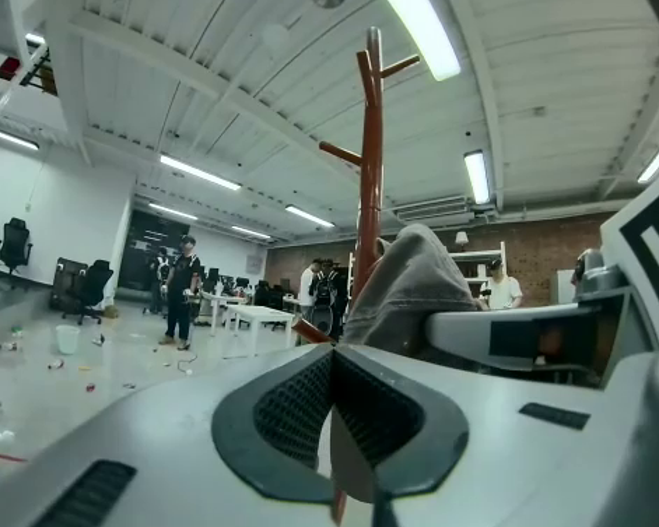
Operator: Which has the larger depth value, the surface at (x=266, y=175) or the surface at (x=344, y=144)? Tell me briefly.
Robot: The surface at (x=266, y=175), I'd say.
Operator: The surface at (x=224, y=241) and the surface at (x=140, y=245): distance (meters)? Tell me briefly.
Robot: About 2.02 metres apart.
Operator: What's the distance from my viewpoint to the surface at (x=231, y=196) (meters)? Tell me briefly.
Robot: Approximately 3.72 metres.
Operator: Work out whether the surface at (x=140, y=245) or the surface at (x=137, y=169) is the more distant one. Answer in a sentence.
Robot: The surface at (x=140, y=245) lies farther out.
